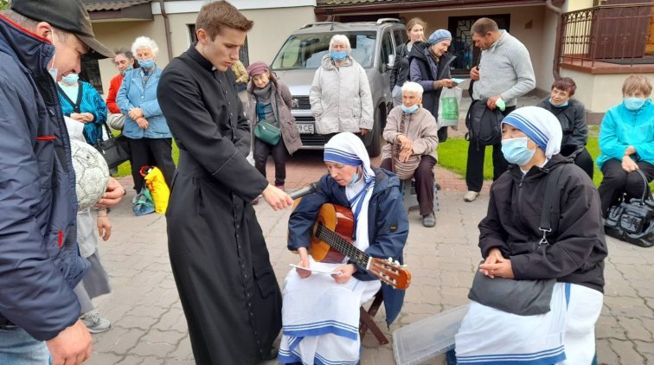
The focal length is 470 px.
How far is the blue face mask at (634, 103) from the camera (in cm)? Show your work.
Opposite edges: (622, 101), (645, 103)
Actual span ~ 23.1 cm
Span in the image = sqrt((645 - 622)**2 + (103 - 101)**2) = 23 px
Distance from the camera = focal length * actual span / span in the image = 470 * 23.1 / 23 = 472.0 cm
